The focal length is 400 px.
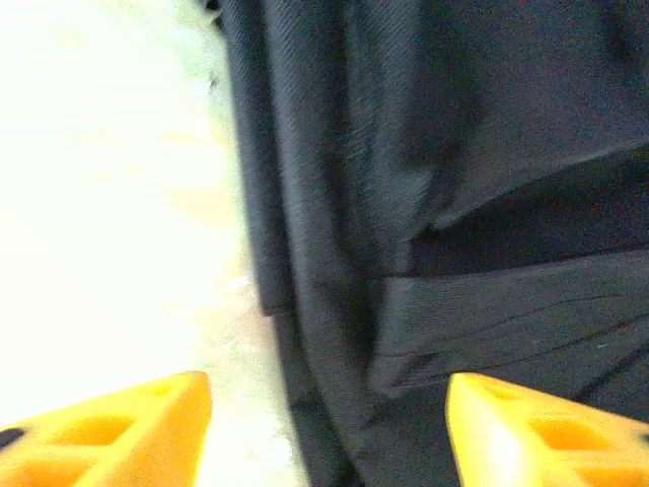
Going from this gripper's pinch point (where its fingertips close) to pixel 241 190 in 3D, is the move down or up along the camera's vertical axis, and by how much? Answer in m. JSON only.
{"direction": "up", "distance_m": 0.051}

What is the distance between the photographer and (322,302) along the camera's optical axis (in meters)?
0.139

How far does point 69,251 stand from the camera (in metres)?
0.139

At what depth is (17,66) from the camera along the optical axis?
0.126 meters

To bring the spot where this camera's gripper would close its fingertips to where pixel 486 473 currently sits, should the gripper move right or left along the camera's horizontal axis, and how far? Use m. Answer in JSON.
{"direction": "right", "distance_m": 0.029}

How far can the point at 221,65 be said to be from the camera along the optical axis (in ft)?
0.495

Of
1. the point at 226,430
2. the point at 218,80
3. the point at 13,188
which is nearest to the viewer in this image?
the point at 13,188

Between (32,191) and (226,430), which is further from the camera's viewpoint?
(226,430)

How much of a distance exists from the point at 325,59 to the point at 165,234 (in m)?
0.086

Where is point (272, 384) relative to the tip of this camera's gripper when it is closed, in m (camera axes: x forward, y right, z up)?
(0.082, -0.024, -0.033)

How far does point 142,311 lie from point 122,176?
5.1 centimetres

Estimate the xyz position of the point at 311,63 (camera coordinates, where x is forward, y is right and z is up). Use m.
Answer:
(0.118, -0.004, 0.053)

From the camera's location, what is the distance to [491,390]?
0.080 metres

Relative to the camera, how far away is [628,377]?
0.199m

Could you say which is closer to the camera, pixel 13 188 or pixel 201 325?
pixel 13 188

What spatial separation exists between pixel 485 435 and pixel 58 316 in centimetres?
14.1

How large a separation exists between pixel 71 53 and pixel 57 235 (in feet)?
0.202

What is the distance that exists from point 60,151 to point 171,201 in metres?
0.039

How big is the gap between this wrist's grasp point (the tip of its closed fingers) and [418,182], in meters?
0.060

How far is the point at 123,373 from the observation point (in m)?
0.151

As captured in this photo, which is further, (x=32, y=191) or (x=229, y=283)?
(x=229, y=283)

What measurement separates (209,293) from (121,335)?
35mm

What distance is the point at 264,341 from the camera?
17.3 centimetres

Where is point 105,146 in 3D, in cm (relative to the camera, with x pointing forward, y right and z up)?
(13.9, -7.7, 3.4)

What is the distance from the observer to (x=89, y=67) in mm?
134

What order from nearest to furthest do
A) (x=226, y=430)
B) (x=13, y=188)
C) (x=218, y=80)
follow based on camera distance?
(x=13, y=188), (x=218, y=80), (x=226, y=430)

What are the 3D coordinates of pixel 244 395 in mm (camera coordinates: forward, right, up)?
(173, -35, -66)
